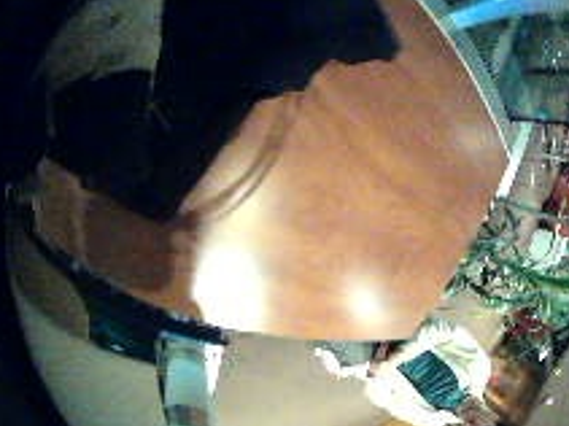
The depth of the point at [324, 157] is 26 cm.
The depth of the point at [535, 246] is 172 cm.
The depth of the point at [446, 165] is 29 cm.
The depth of the point at [249, 238] is 28 cm.
